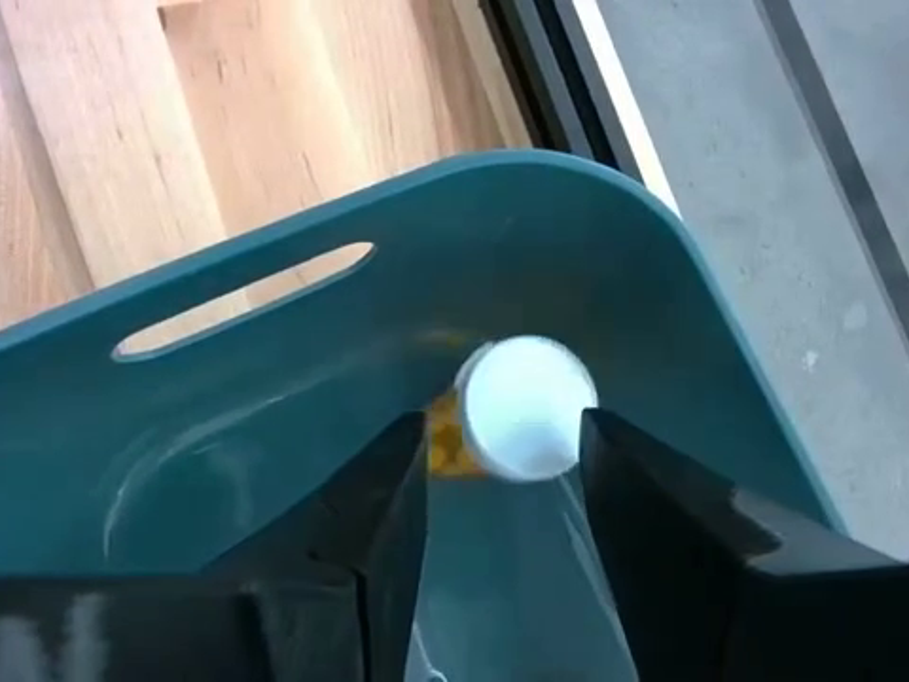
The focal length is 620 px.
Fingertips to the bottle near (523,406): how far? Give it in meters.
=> 0.006m
